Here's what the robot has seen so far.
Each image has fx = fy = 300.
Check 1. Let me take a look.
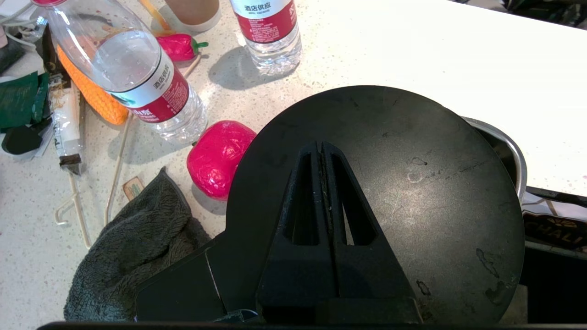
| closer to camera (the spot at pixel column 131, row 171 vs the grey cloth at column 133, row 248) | grey cloth at column 133, row 248 |
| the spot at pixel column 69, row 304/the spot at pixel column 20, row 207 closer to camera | spot at pixel column 69, row 304 |
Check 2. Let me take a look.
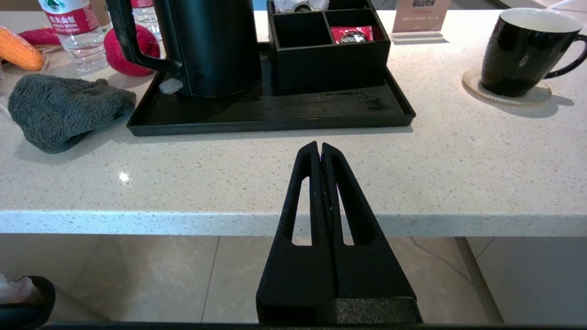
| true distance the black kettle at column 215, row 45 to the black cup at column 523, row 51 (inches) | 15.5 |
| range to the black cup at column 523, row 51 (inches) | 15.2 |
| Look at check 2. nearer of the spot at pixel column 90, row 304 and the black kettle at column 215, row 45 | black kettle at column 215, row 45 |
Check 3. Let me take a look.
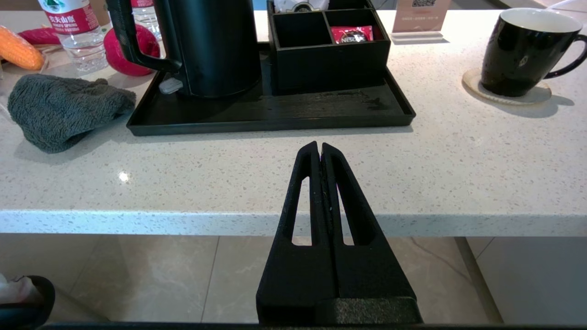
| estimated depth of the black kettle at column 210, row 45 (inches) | 14.7 |
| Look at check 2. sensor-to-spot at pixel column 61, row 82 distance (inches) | 13.9 |
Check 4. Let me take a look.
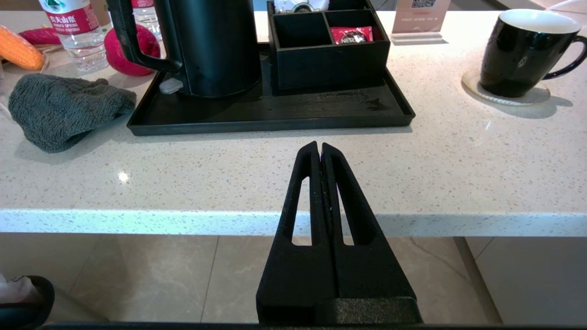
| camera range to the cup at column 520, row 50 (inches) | 15.3 |
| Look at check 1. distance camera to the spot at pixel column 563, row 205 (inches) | 8.1 |
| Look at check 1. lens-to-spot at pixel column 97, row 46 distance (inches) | 8.8 |
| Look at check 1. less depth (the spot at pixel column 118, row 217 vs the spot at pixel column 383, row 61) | spot at pixel column 118, row 217 |
